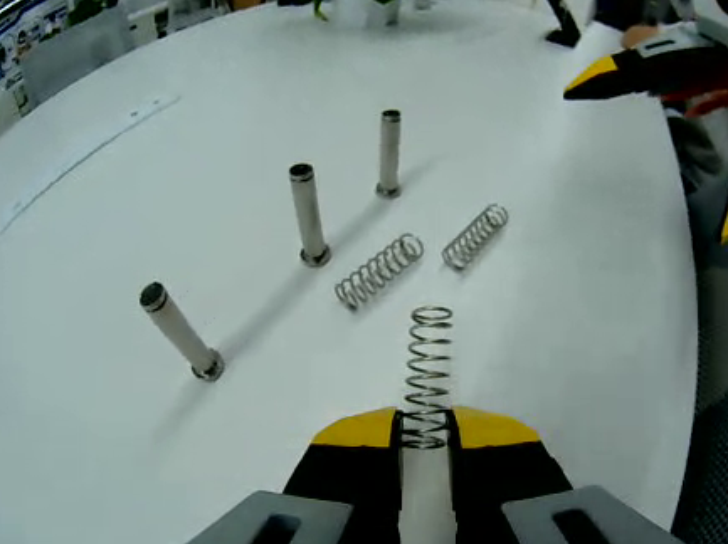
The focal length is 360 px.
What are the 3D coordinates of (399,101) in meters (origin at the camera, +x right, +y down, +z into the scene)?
(0.033, -0.177, 0.340)

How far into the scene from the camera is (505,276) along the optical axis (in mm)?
192

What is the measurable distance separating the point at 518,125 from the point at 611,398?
0.908 ft

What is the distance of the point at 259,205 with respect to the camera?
238 millimetres

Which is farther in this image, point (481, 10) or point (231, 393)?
point (481, 10)

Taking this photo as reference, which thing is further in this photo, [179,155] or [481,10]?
[481,10]

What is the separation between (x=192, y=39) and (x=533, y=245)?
0.862m

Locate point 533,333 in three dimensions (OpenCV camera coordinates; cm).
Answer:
(8.6, 3.3, 16.7)

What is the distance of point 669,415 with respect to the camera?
4.87 inches

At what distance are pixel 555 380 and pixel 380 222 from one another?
0.456 feet

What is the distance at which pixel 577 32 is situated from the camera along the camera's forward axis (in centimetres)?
63.5

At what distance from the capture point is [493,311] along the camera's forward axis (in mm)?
178

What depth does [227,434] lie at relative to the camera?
14.1 cm

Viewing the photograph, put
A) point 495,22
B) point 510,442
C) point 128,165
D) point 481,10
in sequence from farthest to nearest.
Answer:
point 481,10 > point 495,22 > point 128,165 > point 510,442

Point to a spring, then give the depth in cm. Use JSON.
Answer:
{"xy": [429, 356], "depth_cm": 16.1}

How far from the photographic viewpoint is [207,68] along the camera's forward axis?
18.07 inches

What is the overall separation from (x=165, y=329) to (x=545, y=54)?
0.709 metres

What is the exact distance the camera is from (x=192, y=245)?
0.215m
